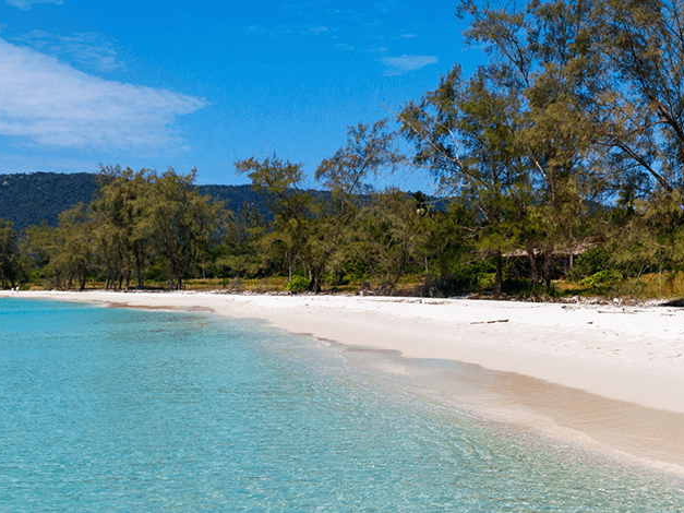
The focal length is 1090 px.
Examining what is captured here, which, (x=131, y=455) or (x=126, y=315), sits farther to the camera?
(x=126, y=315)

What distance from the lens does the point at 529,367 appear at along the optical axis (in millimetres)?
12404

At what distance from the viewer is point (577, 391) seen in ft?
32.7

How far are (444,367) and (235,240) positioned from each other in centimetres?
5374

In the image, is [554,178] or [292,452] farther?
[554,178]

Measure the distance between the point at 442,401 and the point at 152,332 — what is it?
13.8 meters

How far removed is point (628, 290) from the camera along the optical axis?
29957 millimetres

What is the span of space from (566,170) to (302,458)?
21886 mm

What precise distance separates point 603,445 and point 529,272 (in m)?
30.4

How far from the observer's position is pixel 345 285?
51.6 metres

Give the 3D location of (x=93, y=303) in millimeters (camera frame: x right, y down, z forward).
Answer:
(-10713, 2079, 48563)

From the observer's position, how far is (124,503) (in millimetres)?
5871

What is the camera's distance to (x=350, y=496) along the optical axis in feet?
19.5

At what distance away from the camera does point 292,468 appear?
22.2 feet

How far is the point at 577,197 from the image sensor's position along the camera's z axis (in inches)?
999

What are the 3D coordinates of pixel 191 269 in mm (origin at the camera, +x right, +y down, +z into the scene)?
(-9098, 776, 68404)

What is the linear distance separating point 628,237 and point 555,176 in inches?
148

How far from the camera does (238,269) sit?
5905cm

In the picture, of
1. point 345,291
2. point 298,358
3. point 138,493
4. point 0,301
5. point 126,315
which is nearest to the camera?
point 138,493

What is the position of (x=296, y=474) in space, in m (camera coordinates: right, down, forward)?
(-0.25, 1.31, 6.59)

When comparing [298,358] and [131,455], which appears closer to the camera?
[131,455]

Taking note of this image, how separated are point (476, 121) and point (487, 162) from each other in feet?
4.41

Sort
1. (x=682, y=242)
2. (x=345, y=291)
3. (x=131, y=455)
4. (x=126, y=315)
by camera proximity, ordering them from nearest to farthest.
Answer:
(x=131, y=455)
(x=682, y=242)
(x=126, y=315)
(x=345, y=291)
